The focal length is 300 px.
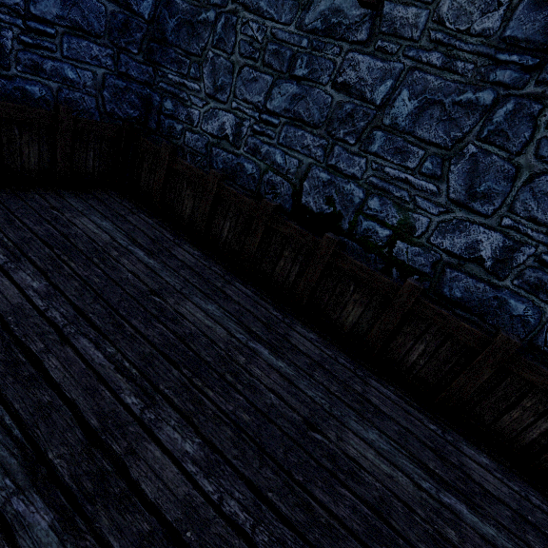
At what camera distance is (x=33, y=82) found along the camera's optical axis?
12.1 ft

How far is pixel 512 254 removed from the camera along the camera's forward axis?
3.04 m

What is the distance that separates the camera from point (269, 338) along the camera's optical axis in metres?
3.26

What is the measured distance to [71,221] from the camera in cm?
378

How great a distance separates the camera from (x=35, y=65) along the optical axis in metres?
3.62

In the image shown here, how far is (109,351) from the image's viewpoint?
232 cm

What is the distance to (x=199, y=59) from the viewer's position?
438 centimetres

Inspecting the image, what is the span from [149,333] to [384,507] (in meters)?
2.26

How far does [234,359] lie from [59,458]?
147cm

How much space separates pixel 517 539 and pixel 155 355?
314cm

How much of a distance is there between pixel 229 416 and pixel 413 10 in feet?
13.3

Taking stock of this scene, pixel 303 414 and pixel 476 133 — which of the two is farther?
pixel 476 133

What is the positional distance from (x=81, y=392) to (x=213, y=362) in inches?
40.3

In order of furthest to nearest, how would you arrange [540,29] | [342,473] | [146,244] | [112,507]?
[146,244] → [540,29] → [342,473] → [112,507]

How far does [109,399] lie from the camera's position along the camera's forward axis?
2.00 metres

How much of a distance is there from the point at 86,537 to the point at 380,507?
1.83 m

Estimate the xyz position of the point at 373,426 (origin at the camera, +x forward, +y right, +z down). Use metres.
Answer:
(2.73, 0.89, 1.39)

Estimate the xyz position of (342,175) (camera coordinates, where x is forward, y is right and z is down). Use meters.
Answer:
(3.69, 0.81, -1.16)

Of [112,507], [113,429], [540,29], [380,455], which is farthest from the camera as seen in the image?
[540,29]

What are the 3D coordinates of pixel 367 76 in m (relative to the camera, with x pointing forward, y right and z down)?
(3.37, 0.99, -2.09)

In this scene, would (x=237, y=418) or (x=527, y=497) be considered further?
(x=527, y=497)

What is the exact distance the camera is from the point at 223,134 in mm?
4426

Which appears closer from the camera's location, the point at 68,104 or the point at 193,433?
the point at 193,433
